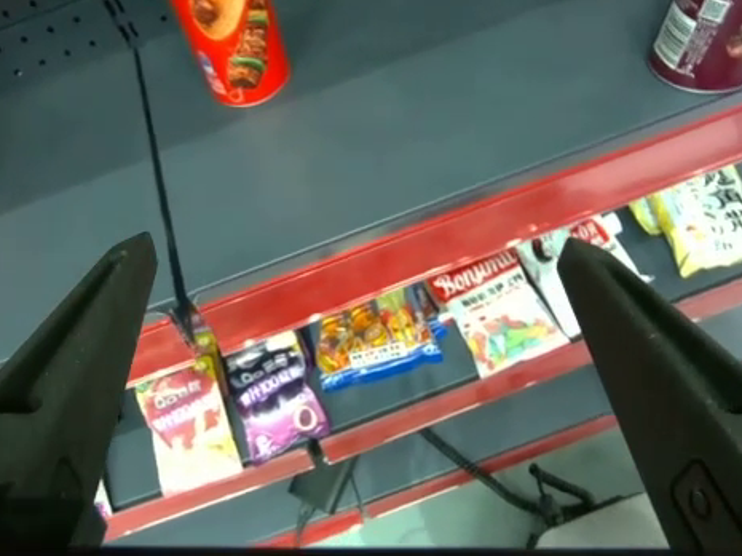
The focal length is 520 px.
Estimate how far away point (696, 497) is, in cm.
8.0
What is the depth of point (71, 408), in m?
0.08
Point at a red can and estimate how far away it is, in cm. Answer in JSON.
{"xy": [224, 7], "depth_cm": 33.4}
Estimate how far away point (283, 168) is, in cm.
36.3
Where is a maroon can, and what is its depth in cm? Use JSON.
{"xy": [728, 21], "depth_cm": 29.2}
